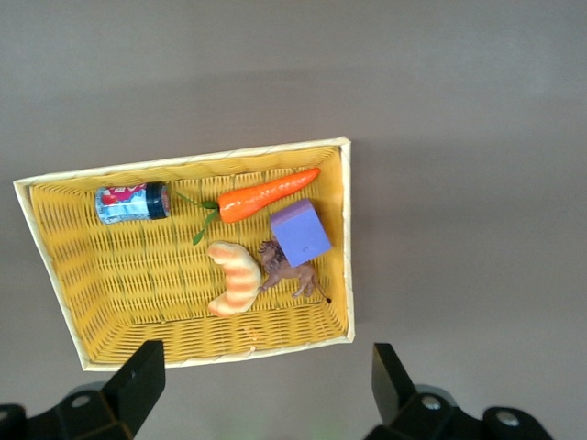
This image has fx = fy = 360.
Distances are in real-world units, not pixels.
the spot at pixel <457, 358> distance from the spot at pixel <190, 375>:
463 mm
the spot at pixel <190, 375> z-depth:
585 mm
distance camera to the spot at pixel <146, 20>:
418 mm
